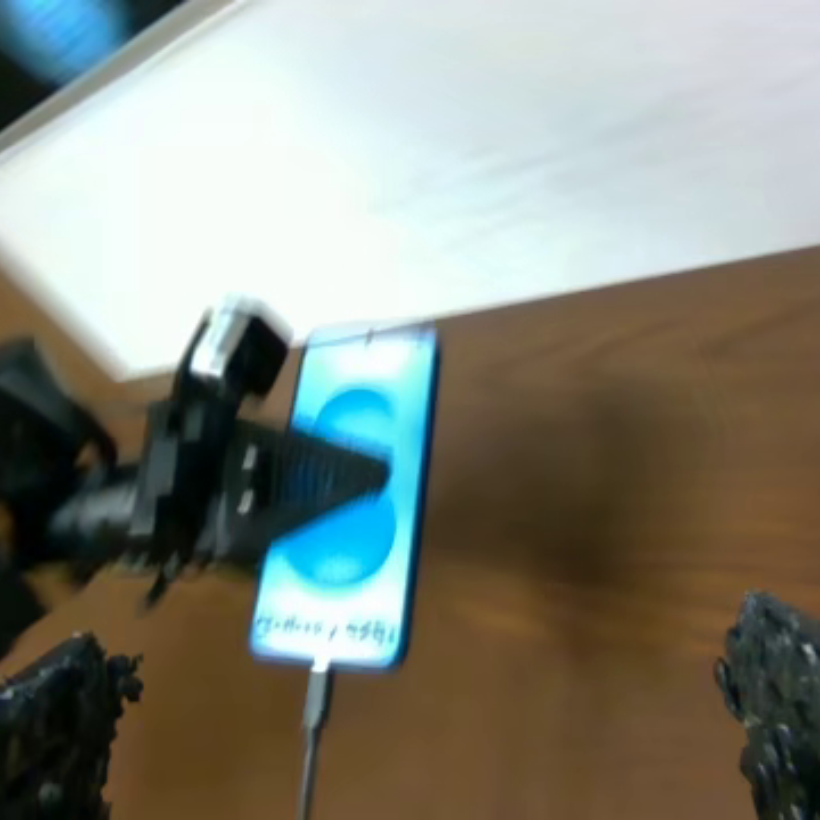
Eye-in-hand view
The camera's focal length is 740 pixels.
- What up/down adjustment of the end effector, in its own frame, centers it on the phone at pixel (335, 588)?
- down by 0.135 m
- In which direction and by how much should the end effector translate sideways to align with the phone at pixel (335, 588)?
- left by 0.026 m
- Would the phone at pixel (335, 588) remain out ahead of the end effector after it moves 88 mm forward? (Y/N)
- Y
